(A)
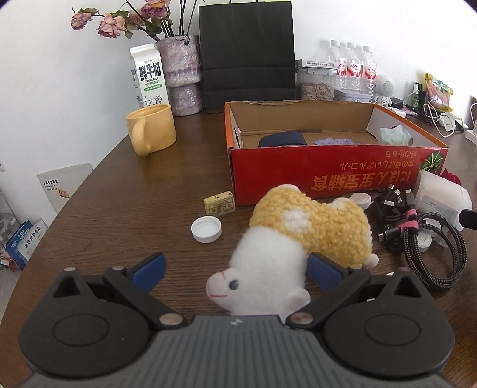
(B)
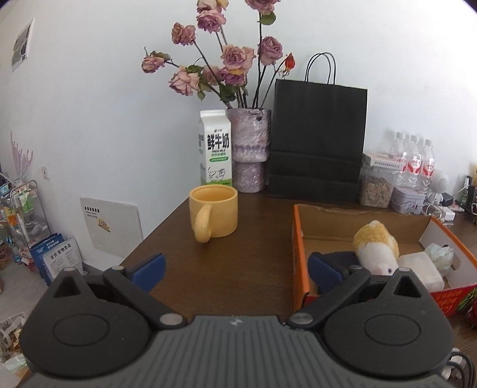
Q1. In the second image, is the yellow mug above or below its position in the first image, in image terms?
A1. below

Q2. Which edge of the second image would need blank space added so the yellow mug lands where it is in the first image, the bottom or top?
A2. bottom

